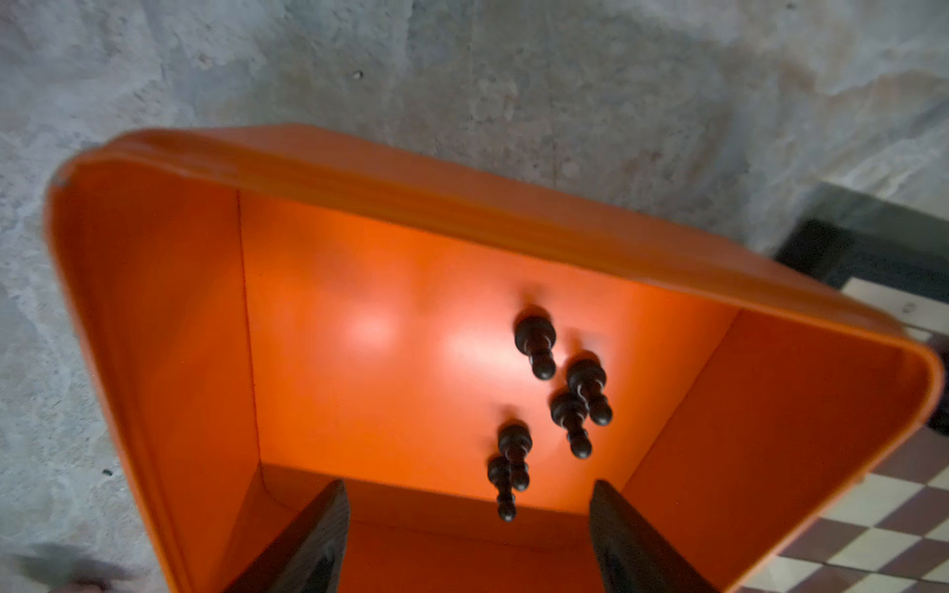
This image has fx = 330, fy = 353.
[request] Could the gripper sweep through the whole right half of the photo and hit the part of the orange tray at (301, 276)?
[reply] No
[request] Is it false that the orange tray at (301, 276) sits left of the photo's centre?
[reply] No
